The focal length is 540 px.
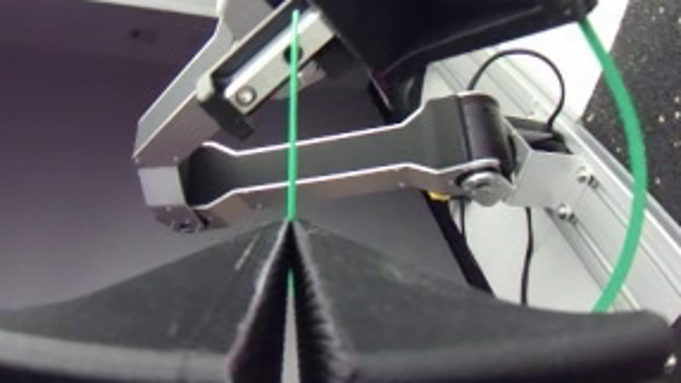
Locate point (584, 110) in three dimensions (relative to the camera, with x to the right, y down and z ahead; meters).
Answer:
(0.235, -0.069, 0.479)

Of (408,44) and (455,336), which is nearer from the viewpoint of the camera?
(455,336)

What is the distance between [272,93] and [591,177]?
0.36 metres

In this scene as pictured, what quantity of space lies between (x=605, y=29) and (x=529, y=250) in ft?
0.80

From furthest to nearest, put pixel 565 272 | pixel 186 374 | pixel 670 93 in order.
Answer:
1. pixel 565 272
2. pixel 670 93
3. pixel 186 374

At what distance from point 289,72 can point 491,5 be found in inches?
2.75

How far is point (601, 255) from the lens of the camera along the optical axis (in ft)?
1.39

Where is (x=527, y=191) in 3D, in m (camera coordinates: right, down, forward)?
(0.165, 0.004, 0.462)

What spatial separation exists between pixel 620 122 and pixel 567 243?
13.6 centimetres

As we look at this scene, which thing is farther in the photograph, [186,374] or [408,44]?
[408,44]

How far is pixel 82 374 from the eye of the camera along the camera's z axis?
0.04m

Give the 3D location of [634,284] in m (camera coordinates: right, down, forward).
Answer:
(0.230, 0.082, 0.380)

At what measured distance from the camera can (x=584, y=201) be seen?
0.45m

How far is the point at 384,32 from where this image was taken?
0.15 m

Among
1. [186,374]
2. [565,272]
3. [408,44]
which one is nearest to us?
[186,374]

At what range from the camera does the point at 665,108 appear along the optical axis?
381 millimetres

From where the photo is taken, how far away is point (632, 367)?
0.139 feet

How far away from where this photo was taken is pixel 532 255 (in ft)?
1.85

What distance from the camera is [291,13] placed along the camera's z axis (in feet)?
0.55

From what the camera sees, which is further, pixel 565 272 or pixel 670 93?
pixel 565 272

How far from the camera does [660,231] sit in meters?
0.36

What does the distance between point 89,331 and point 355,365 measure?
0.02m

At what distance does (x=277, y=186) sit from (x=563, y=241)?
0.31 metres
